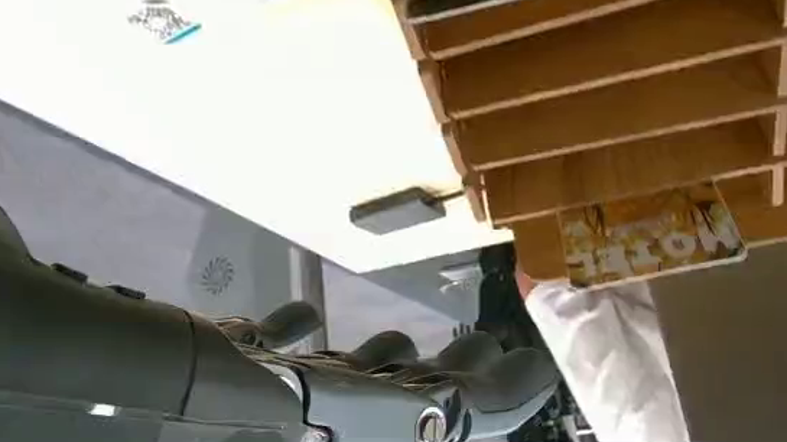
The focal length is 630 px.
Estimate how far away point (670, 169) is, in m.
0.215
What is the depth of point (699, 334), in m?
0.314
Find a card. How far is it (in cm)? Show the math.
Position in the image: (664, 233)
Opposite edges: (565, 252), (732, 219)
Size in pixels = √((732 - 565)² + (252 - 219)²) = 170 px
Actual size ≈ 5.3 cm
Depth = focal length × actual size / size in pixels = 630 × 5.3 / 170 = 19.6 cm
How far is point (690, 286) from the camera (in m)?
0.328
